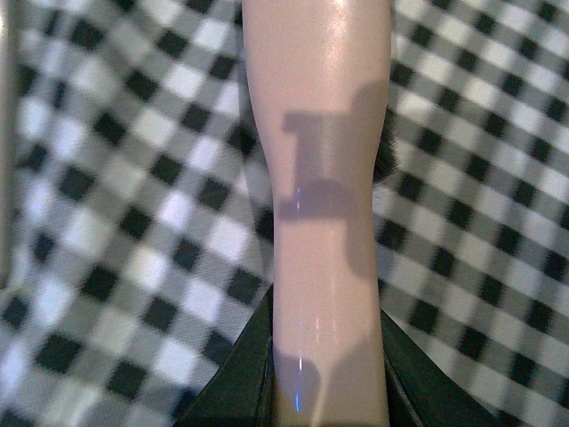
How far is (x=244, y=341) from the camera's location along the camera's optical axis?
0.08 metres

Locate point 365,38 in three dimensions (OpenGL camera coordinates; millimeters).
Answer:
(20, 44, -86)

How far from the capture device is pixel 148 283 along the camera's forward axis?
0.10 meters

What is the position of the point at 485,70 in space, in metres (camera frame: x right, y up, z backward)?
(0.079, 0.058, -0.137)

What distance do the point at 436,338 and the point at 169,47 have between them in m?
0.13

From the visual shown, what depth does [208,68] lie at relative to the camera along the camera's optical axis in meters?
0.12

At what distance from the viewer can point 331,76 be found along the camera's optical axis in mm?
82

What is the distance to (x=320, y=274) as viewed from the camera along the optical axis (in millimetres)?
74

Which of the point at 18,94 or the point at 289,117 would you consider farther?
the point at 18,94

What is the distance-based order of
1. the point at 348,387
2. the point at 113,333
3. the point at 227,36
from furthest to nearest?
the point at 227,36 → the point at 113,333 → the point at 348,387

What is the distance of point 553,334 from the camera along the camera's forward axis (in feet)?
0.40

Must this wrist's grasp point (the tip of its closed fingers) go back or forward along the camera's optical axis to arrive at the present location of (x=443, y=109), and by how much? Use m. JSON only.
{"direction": "forward", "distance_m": 0.031}

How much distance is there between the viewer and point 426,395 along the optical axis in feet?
0.21

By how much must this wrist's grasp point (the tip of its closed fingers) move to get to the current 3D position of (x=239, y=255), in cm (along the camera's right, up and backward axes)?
(-2.2, 1.1, -0.9)

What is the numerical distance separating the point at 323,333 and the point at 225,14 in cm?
11.3

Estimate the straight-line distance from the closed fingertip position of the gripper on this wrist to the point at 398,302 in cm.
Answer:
3.3

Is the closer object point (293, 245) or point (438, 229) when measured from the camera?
point (293, 245)

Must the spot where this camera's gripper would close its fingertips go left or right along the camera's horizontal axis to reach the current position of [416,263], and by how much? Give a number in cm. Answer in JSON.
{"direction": "right", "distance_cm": 3.6}

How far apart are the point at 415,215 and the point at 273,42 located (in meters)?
0.07

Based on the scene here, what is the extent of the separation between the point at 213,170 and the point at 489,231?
0.10 metres

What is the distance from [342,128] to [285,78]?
0.02 metres

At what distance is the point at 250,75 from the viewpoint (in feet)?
0.32

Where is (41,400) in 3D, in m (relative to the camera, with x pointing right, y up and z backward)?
(-0.065, -0.049, -0.094)

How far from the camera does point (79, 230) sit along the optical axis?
0.335ft

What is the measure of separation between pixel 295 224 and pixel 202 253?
0.04 m

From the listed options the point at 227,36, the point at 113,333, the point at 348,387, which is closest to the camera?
the point at 348,387
